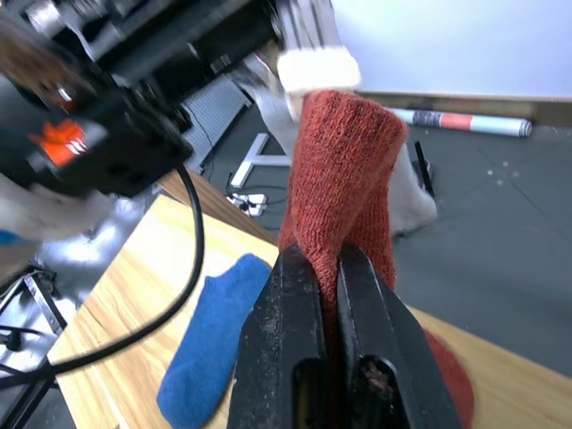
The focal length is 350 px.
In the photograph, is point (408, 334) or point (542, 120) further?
point (542, 120)

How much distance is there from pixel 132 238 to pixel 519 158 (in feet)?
3.13

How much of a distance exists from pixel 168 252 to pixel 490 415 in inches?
16.03

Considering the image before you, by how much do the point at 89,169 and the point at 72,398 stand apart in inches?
18.53

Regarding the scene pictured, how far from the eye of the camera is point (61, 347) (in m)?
0.51

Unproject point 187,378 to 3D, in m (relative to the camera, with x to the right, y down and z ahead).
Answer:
(-0.096, 0.163, 0.334)

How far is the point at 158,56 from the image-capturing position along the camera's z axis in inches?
3.93

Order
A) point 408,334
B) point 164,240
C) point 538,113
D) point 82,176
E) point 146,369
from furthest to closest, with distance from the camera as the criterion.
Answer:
point 538,113 → point 164,240 → point 146,369 → point 82,176 → point 408,334

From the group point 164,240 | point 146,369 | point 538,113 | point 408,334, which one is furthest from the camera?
point 538,113

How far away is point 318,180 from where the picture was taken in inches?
3.05

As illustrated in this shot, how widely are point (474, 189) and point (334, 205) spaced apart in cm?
99.6

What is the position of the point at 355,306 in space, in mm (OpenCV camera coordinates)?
(13, 18, 64)

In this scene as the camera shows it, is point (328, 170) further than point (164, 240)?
No

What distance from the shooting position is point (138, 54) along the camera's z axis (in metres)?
0.10

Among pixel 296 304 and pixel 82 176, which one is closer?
pixel 296 304

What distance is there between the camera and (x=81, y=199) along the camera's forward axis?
115 millimetres

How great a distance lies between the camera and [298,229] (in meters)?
0.08

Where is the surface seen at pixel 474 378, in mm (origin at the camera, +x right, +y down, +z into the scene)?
(121, 109, 222)

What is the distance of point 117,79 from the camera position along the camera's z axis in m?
0.10

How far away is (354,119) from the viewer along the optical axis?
7.5cm

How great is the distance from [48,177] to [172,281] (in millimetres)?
370

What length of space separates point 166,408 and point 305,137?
1.126ft

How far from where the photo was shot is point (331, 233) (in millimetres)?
77
